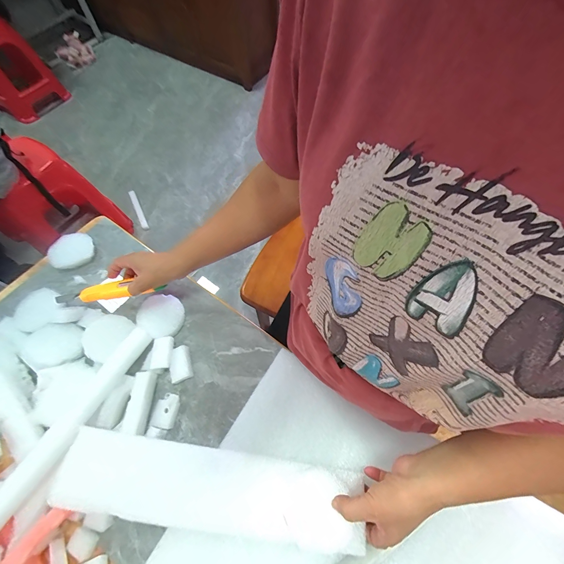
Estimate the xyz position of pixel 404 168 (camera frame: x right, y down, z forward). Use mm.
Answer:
(67, -62, 158)

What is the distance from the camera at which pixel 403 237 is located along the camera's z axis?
17.1 centimetres

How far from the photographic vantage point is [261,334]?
50.0cm

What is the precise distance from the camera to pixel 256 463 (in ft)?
1.20

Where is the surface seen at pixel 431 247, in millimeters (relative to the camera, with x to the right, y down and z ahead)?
(86, -20, 166)

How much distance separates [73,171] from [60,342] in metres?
1.35

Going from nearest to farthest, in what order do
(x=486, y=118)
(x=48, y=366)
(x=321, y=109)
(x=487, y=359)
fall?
(x=486, y=118) < (x=487, y=359) < (x=321, y=109) < (x=48, y=366)

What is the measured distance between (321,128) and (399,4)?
0.07m

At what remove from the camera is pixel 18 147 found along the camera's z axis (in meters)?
1.35

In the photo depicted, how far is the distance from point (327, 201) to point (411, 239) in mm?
58

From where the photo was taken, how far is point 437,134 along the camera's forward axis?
14.4cm

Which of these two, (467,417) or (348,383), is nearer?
(467,417)

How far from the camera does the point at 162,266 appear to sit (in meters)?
0.44

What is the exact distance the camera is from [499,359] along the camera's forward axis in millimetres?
155

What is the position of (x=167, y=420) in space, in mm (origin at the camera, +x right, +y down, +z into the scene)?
(-173, 208, 433)

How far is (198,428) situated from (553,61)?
0.51 meters

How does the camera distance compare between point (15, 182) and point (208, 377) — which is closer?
point (208, 377)

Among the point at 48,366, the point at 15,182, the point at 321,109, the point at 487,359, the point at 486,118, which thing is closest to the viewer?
the point at 486,118

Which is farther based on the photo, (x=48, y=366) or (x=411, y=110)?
(x=48, y=366)

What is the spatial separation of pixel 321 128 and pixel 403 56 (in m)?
0.06

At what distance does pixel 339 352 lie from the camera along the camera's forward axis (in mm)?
261

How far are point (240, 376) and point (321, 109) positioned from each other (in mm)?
399

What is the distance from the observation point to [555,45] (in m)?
0.11
